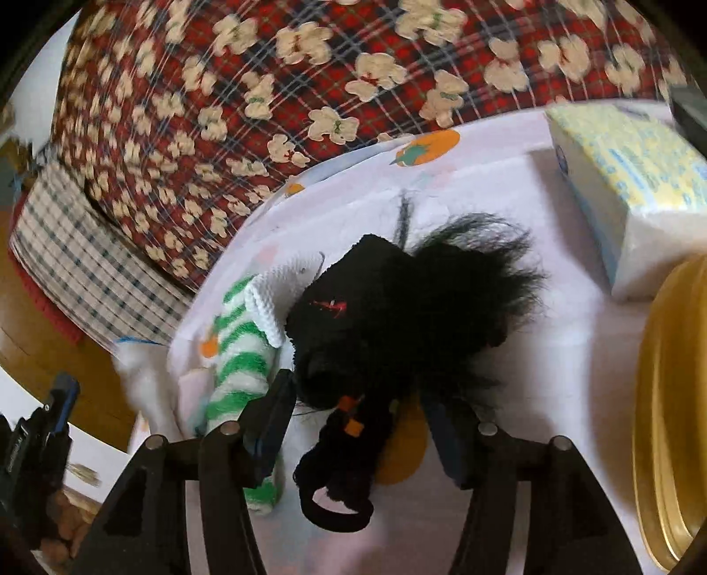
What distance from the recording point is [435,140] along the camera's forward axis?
286 mm

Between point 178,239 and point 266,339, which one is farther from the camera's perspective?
point 178,239

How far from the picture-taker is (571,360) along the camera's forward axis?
0.296 ft

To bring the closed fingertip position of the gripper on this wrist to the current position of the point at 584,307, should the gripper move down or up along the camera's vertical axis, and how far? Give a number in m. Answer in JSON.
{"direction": "up", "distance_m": 0.035}

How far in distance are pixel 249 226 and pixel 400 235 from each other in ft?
1.321

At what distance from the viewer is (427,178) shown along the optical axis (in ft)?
0.789

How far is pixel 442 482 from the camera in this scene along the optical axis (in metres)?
0.095

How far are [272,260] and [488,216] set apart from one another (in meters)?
0.257

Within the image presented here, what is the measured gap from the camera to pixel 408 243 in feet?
0.648

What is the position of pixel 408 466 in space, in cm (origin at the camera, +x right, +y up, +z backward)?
(2.4, -7.4, -10.7)

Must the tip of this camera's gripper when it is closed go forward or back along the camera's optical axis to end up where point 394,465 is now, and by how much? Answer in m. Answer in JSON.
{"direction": "back", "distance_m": 0.018}

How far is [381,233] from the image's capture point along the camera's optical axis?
225mm

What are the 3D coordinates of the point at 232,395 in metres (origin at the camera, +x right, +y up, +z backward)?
(-0.081, -0.059, -0.159)

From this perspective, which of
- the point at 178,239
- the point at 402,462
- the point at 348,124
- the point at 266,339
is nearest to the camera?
the point at 402,462

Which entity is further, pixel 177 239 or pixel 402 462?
pixel 177 239

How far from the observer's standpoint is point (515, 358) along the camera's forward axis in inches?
4.26

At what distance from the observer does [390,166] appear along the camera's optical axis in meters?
0.302

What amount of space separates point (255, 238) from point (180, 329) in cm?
21.6

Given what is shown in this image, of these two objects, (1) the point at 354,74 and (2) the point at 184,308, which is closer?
(1) the point at 354,74

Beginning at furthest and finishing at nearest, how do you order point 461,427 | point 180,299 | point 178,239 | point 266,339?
point 180,299
point 178,239
point 266,339
point 461,427

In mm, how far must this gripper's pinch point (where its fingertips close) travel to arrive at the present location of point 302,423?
57

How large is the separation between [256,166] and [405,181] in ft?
0.978

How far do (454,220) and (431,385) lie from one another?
13.6cm

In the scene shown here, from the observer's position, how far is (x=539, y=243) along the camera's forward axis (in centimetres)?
13.2

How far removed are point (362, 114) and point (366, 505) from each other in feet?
1.279

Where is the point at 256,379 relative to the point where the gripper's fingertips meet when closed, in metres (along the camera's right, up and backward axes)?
(-0.067, -0.013, -0.038)

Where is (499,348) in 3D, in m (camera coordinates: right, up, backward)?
(0.068, -0.021, -0.116)
